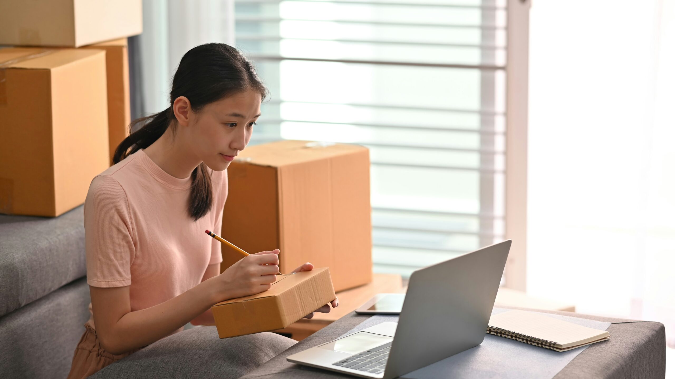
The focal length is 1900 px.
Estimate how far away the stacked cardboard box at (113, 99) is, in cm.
485.3
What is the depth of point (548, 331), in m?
3.848
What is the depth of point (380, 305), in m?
4.101
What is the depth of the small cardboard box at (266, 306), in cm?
383.2
